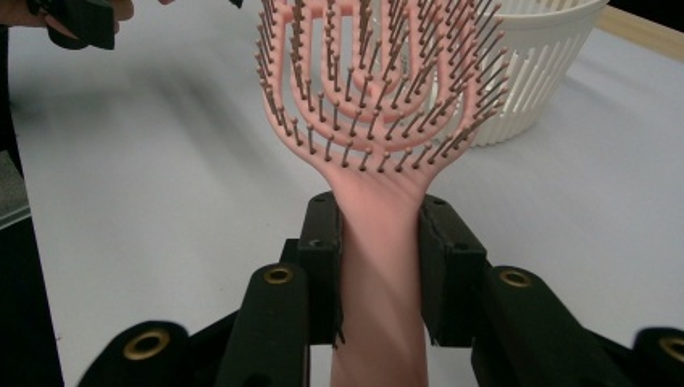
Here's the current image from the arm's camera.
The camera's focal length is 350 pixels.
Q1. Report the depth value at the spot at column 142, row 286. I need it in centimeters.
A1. around 20.8 cm

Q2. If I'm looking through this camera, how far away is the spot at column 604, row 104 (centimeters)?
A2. around 27.2 cm

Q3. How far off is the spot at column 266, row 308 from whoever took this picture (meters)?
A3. around 0.061 m

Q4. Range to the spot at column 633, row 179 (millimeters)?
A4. around 229 mm

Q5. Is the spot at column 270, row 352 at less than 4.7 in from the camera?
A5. yes

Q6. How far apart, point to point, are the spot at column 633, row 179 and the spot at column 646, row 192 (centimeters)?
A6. around 1.1 cm

